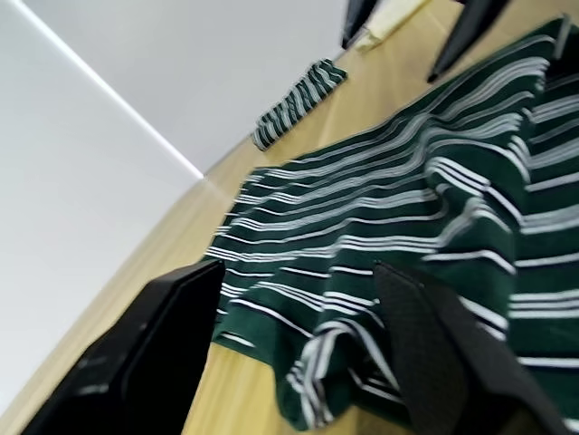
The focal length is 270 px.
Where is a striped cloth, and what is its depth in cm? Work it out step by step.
Location: (322, 77)
Edge pixels: (254, 142), (334, 66)
Apparent size = sqrt((334 - 254)^2 + (142 - 66)^2) = 110 px
Physical size: about 21.0 cm
Depth = focal length * physical size / apparent size = 270 * 21.0 / 110 = 51.5 cm
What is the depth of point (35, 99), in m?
0.654
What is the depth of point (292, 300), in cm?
17.4
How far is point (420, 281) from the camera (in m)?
0.072
